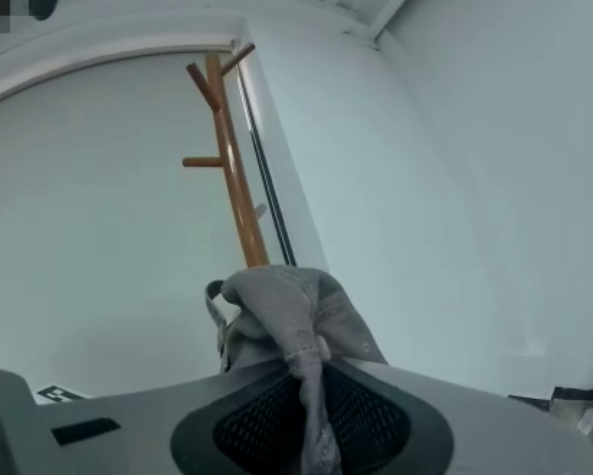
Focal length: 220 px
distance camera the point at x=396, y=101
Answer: 101 cm
